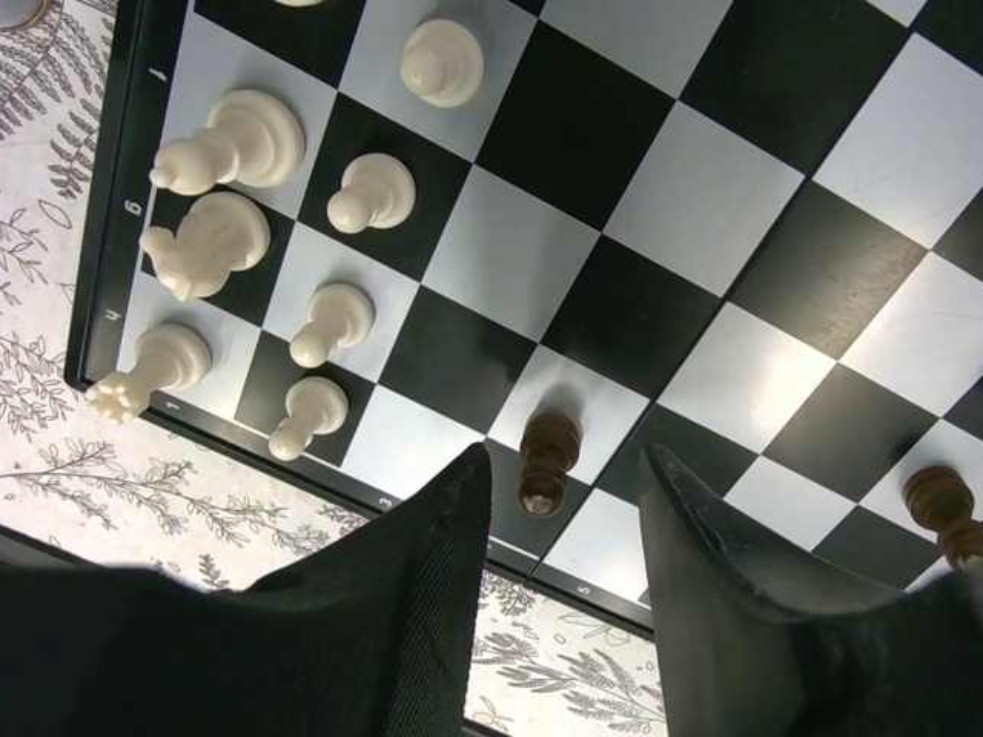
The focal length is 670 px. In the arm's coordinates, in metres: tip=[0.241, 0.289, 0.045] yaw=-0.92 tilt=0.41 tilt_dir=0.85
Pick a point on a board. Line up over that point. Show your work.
Board: at (787, 215)
Where the gripper would land: (574, 406)
Gap right in the picture: about 0.047 m
Gap up in the picture: about 0.050 m
Picture right, in the arm's axes = (cos(yaw), sin(yaw)) = (cos(-0.92), sin(-0.92)) = (0.606, -0.796)
Picture up, in the arm's axes = (-sin(yaw), cos(yaw)) = (0.796, 0.606)
Move = gap right * picture right + gap up * picture up = 0.047 * (0.606, -0.796) + 0.050 * (0.796, 0.606) = (0.068, -0.007) m
New position = tip + move = (0.241, 0.289) + (0.068, -0.007) = (0.309, 0.282) m
Length of the move = sqrt(0.068^2 + (-0.007)^2) = 0.068 m
Lined up to begin with (within 0.02 m)? 0.068 >= 0.02, so no
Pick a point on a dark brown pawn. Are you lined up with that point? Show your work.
Dark brown pawn: at (936, 495)
Where the gripper would land: (574, 406)
Gap right in the picture: about 0.092 m
Gap up in the picture: about -0.018 m
Picture right, in the arm's axes = (cos(yaw), sin(yaw)) = (cos(-0.92), sin(-0.92)) = (0.606, -0.796)
Picture up, in the arm's axes = (-sin(yaw), cos(yaw)) = (0.796, 0.606)
Move = gap right * picture right + gap up * picture up = 0.092 * (0.606, -0.796) + (-0.018) * (0.796, 0.606) = (0.041, -0.084) m
New position = tip + move = (0.241, 0.289) + (0.041, -0.084) = (0.282, 0.205) m
Length of the move = sqrt(0.041^2 + (-0.084)^2) = 0.093 m
Lined up (within 0.02 m)? 0.093 >= 0.02, so no
